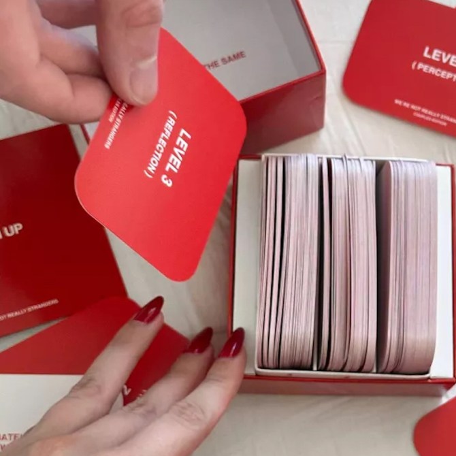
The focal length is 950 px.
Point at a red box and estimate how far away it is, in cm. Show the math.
Position in the image: (314, 378)
Endpoints: (231, 250), (455, 366)
Size in pixels = √((455 − 231)² + (366 − 250)²) = 252 px
Actual size ≈ 12.3 cm
Depth = focal length × actual size / size in pixels = 950 × 12.3 / 252 = 46.4 cm
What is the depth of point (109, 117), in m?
0.365
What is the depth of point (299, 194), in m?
0.434
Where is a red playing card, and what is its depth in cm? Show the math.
Position in the image: (165, 163)
Endpoints: (141, 255), (192, 57)
Size in pixels = √((192 − 141)² + (255 − 57)²) = 204 px
Actual size ≈ 8.2 cm
Depth = focal length × actual size / size in pixels = 950 × 8.2 / 204 = 38.2 cm
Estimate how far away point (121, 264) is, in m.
0.504
